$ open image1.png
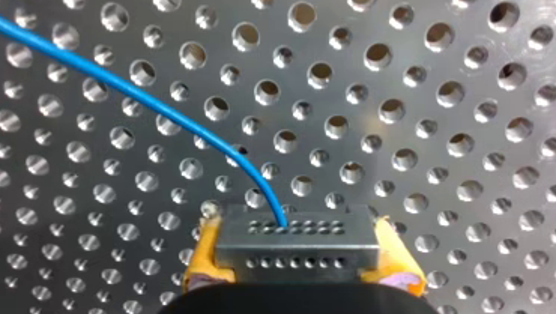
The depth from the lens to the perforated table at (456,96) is 15.9 cm.
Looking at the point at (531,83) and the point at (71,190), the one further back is the point at (71,190).
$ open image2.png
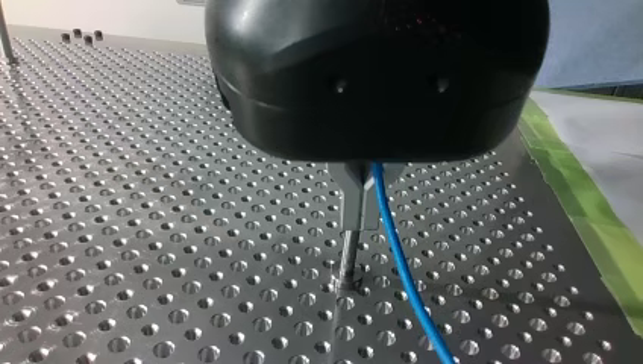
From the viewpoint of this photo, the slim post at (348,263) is 24.6 cm away.
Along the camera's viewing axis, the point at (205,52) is 61.5 cm out.
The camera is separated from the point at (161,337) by 21.0 cm.
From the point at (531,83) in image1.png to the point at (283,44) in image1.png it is 8.4 cm.
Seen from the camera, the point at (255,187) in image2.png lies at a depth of 33.0 cm.
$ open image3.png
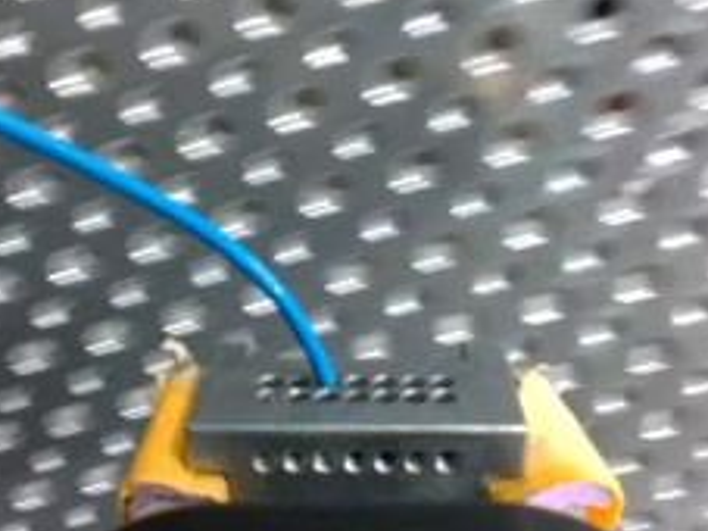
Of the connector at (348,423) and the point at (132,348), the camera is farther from the point at (132,348).
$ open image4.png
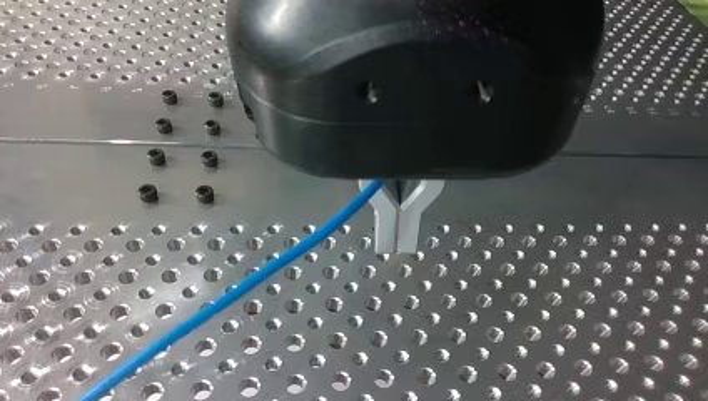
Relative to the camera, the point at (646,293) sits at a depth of 29.0 cm.
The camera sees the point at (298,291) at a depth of 25.7 cm.
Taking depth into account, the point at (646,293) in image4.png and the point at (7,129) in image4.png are 38.9 cm apart.
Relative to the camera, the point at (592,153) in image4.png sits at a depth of 37.0 cm.
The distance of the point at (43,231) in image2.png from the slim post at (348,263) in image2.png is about 17.7 cm.
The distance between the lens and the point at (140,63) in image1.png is 16.7 cm.
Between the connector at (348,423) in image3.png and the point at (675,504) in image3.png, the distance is 15.4 cm.
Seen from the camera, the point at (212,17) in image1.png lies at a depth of 15.6 cm.
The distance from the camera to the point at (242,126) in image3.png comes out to 19.3 cm.
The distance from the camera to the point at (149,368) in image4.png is 22.1 cm.
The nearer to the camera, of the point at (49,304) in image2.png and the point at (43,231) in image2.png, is the point at (49,304) in image2.png.
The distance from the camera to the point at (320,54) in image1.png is 15.5 cm.
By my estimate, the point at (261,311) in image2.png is 22.9 cm from the camera.
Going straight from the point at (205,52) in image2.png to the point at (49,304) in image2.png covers 46.2 cm.
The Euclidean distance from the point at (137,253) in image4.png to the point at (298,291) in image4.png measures 8.4 cm.
